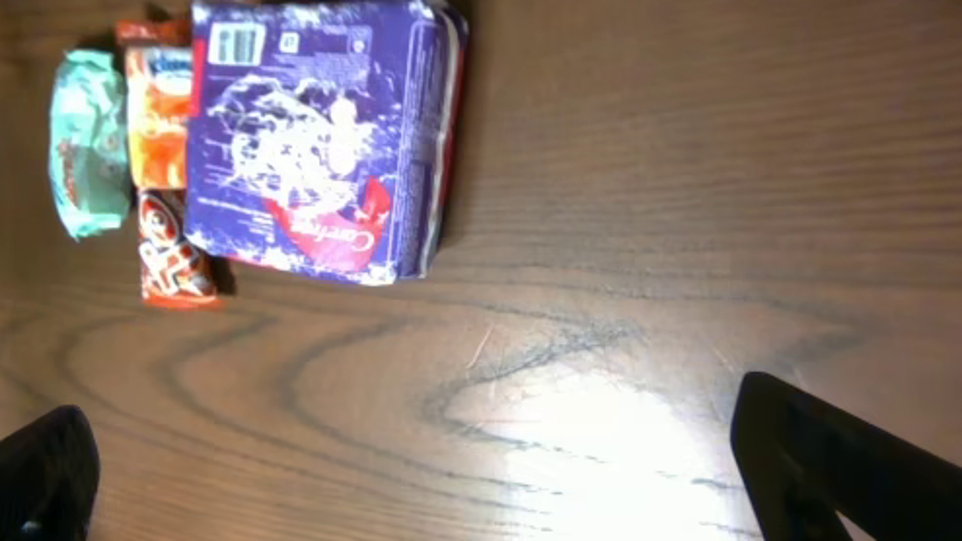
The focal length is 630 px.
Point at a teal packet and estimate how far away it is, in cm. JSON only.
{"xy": [86, 156], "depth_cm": 37.6}
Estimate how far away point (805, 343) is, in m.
0.244
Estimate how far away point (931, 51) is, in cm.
21.9
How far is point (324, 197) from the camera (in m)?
0.271
